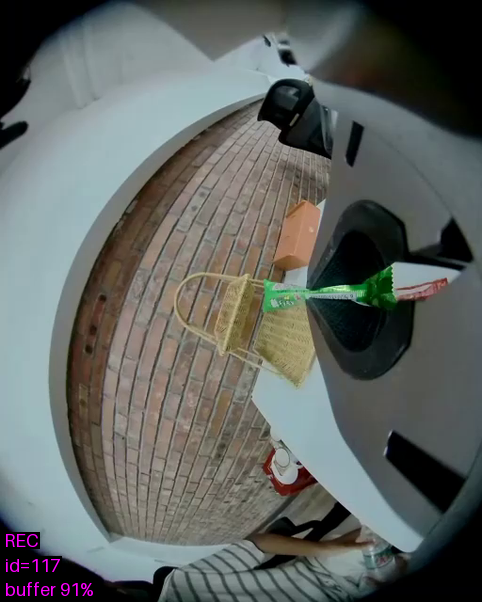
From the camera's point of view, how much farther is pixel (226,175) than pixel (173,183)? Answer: About 7.6 cm
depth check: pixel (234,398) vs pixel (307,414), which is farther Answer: Pixel (234,398)
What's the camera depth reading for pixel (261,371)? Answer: About 49.2 cm
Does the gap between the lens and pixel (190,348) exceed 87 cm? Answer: Nope
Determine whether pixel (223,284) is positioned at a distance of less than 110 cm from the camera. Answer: Yep
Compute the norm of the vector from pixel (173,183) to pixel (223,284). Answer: About 50.6 cm
